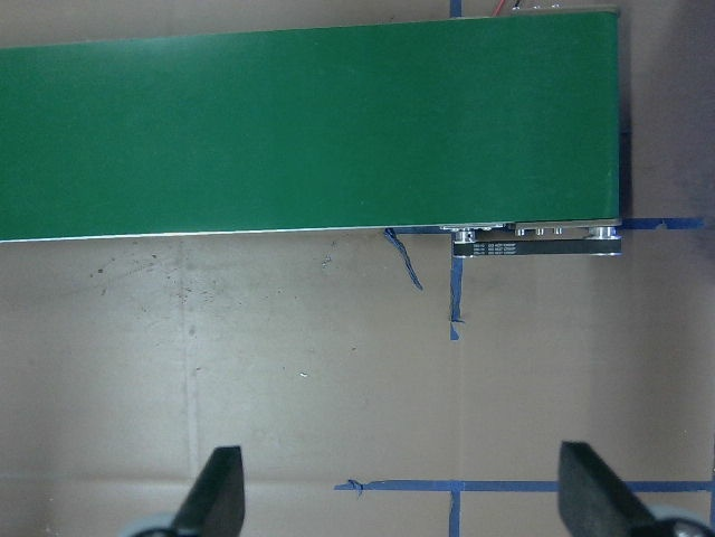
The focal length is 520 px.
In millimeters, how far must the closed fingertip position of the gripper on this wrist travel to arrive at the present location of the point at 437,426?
338

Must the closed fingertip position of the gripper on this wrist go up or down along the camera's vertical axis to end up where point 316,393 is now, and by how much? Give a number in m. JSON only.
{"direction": "down", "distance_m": 0.059}

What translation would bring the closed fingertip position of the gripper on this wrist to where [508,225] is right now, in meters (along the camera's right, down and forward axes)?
(0.103, -0.091, 0.239)

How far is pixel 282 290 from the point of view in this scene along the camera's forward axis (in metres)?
0.478

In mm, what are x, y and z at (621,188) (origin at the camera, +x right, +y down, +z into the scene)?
(230, -70, 456)

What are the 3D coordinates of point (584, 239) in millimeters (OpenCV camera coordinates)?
(170, -22, 392)

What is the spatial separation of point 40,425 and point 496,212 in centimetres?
46.8

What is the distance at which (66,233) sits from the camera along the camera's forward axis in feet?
1.337

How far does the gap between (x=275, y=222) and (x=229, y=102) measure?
0.098m

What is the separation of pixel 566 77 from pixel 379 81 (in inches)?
5.46

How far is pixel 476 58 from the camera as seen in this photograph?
0.386 meters

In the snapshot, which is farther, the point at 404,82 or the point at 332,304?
the point at 332,304

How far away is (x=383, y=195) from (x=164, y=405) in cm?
29.2

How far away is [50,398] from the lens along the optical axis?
498 millimetres

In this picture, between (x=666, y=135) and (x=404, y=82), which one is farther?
(x=666, y=135)

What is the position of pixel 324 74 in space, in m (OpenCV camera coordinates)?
(-0.027, -0.146, 0.392)

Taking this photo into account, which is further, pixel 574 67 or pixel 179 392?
pixel 179 392

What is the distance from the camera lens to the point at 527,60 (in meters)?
0.384

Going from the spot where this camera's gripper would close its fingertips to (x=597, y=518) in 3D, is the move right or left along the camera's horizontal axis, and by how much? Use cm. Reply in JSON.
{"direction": "right", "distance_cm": 4.4}

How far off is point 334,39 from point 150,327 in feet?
0.996

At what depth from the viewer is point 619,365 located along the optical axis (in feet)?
1.537

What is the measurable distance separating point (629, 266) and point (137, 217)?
41.8cm

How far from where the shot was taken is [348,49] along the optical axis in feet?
1.279

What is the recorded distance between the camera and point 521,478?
481 millimetres

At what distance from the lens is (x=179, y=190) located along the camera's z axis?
403 mm
